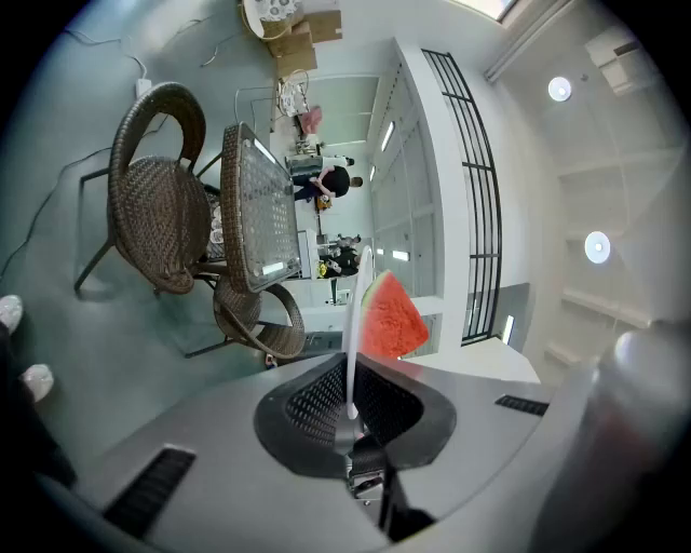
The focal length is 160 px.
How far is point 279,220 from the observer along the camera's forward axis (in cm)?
73.4

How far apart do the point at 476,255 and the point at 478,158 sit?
5.045 feet

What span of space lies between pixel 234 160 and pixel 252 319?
746 millimetres

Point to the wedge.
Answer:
(392, 319)

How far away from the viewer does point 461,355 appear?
6.908 feet

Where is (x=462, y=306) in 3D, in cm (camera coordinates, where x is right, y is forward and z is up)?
(168.4, 205.5, -46.8)

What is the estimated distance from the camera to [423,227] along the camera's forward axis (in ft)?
9.170

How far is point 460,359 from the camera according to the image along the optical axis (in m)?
2.042

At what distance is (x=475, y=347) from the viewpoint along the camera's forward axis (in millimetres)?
2194

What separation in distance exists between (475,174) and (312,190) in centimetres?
249.9

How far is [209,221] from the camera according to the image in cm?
52.0

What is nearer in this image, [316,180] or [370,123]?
[316,180]

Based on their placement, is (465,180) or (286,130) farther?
(286,130)

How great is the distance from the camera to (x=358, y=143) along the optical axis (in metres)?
4.899

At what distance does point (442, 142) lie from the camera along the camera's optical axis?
5.324 ft

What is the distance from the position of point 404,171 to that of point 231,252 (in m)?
3.869

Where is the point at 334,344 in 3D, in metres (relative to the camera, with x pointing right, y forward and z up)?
(-0.125, 1.539, -0.696)

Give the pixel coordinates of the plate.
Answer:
[353,324]
